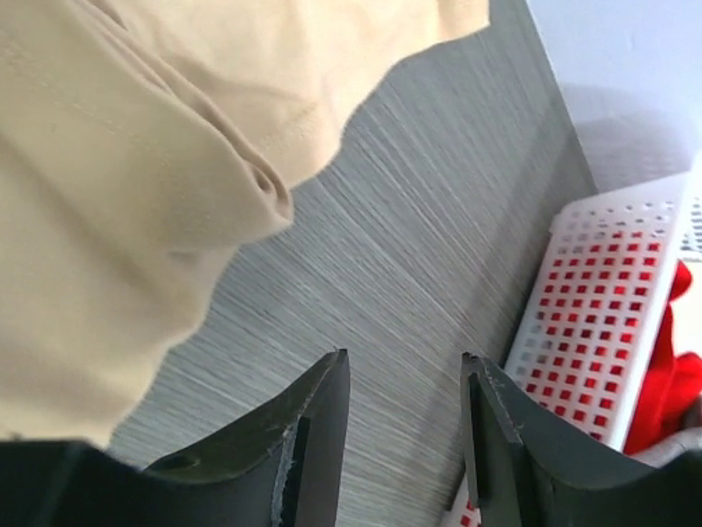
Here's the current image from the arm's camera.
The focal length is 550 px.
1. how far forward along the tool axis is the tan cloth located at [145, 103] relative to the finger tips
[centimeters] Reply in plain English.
The tan cloth located at [145, 103] lies ahead of the gripper tips, along the gripper axis, by 5 cm.
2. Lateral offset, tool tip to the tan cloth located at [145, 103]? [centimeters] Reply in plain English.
Compared with the fingertips, the tan cloth located at [145, 103] sits off to the side by 7 cm to the left.
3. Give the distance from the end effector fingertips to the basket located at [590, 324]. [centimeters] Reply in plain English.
Straight-line range from the fingertips to the basket: 23 cm.
